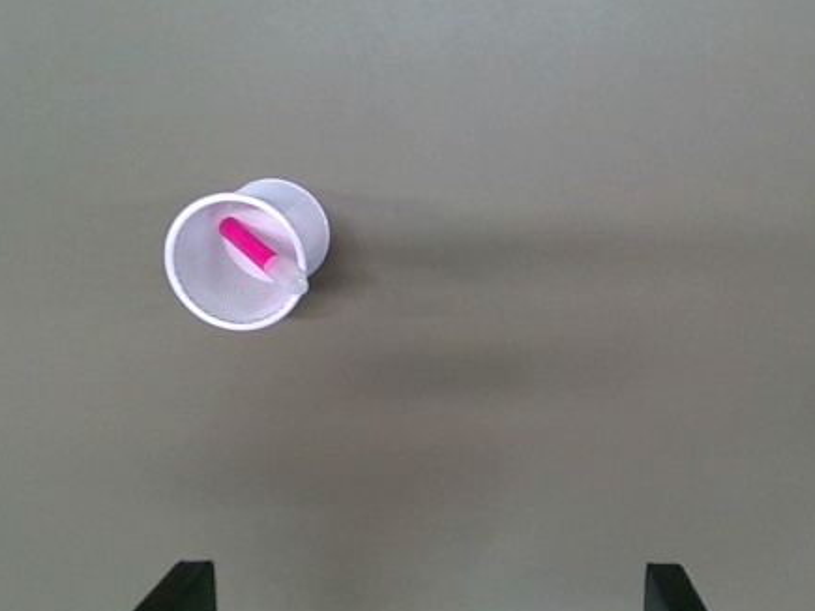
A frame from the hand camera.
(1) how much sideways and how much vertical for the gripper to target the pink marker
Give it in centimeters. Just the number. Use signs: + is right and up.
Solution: -11.6, +5.6
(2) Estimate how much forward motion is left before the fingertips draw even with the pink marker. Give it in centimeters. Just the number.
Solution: 30.1
